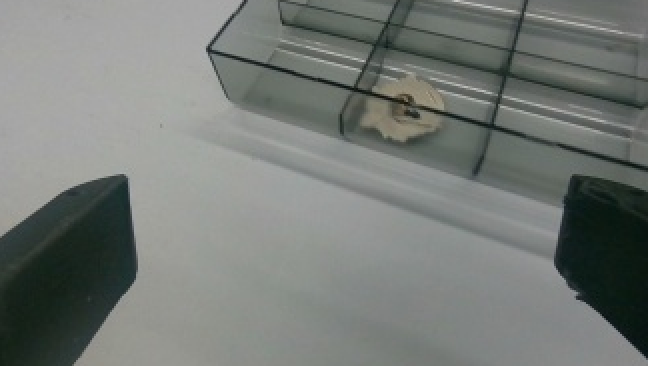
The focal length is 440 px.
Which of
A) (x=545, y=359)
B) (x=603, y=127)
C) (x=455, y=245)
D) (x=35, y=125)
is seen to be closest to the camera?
(x=545, y=359)

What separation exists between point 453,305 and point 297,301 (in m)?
0.059

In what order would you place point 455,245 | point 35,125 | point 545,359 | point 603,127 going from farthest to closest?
point 35,125, point 603,127, point 455,245, point 545,359

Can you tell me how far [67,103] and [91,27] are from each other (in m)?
0.064

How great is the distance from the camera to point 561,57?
0.226m

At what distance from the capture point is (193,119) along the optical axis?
219mm

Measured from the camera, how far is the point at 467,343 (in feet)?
0.527

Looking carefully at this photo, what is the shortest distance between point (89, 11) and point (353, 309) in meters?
0.253

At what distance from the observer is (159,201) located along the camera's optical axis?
0.195 meters

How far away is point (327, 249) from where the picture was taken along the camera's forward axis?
180 mm

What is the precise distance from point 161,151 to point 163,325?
8.4cm

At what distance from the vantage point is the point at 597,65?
22.2cm

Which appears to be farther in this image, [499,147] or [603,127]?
[603,127]

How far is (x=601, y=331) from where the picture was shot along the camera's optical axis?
161mm

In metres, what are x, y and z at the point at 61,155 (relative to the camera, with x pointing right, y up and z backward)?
(-0.133, 0.014, -0.212)

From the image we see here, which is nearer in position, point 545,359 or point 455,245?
point 545,359

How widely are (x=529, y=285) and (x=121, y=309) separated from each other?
0.522 ft

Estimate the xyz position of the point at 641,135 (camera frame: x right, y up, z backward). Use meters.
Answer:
(0.136, 0.021, -0.192)

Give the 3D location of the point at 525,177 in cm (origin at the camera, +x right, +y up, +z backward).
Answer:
(8.0, 0.3, -17.8)

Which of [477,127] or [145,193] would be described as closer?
[477,127]

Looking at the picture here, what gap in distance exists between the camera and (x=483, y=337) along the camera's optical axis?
0.161 m

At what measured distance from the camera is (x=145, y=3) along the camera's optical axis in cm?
27.2

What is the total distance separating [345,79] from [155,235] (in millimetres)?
121
